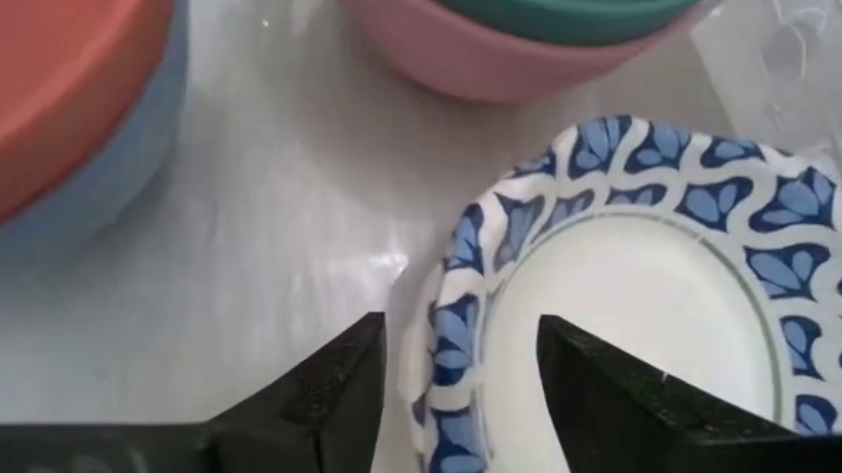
Q1. How far should I advance the hand so its fingertips are level with the patterned bowl at pixel (675, 236) (meters)?
A1. 0.076

Q2. Determine, in the wrist camera frame, whether the TCP must shift up or down to point straight at the red bowl at pixel (71, 94).
A2. up

Q3. Can you tell how far the red bowl at pixel (71, 94) is from the camera (meters)?
A3. 0.082

Q4. gripper has to go left to reach the red bowl at pixel (71, 94)? True or false?
A4. True

Q5. Compute the lateral displacement of the patterned bowl at pixel (675, 236) from the center of the fingertips. Answer in meters. Use signs: + is right.
A5. +0.090

